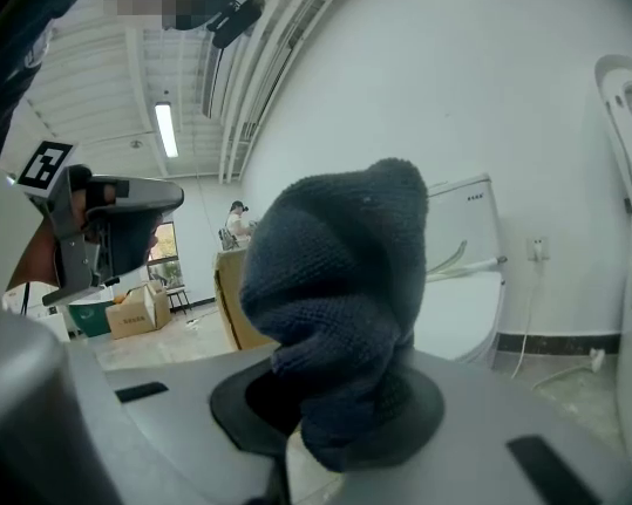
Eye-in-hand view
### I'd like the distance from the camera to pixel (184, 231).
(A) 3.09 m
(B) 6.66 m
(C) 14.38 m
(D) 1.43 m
(A)

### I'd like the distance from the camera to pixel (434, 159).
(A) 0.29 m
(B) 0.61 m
(B)

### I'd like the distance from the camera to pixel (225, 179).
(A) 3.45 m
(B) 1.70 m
(A)

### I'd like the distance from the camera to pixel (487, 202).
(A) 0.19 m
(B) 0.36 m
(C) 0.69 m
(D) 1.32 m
(B)

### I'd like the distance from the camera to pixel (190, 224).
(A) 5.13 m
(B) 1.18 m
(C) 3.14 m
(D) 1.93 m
(C)

